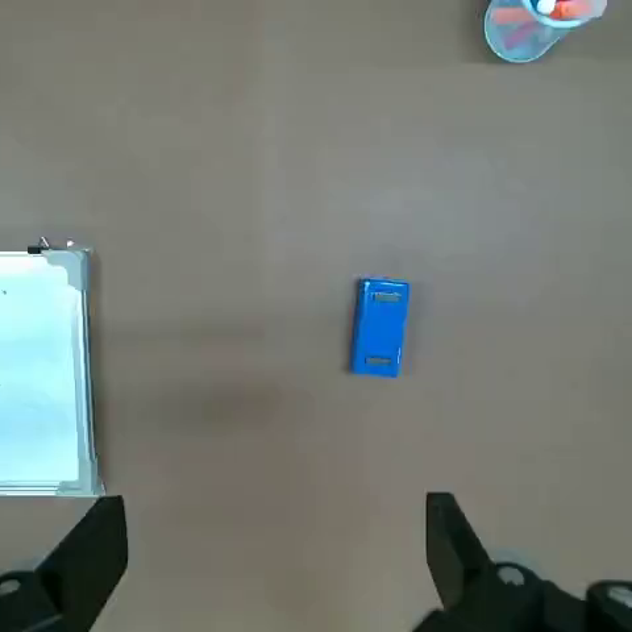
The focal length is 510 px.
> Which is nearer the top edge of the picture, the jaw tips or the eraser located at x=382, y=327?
The eraser located at x=382, y=327 is closer to the top edge than the jaw tips.
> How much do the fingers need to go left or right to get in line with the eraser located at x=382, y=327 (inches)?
About 3.5in right, I think.
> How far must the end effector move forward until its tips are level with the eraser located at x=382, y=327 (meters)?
Close to 0.414m.
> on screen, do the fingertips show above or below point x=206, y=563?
The fingertips appear above point x=206, y=563 in the picture.
